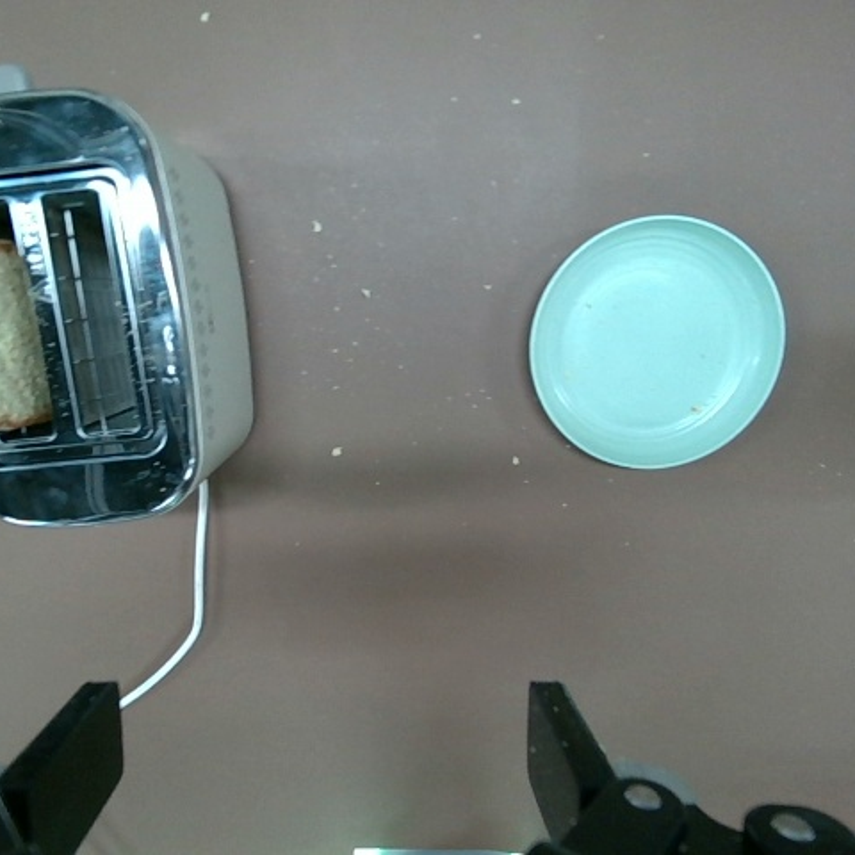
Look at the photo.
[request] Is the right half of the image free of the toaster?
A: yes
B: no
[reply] A
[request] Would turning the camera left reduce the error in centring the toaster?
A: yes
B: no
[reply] A
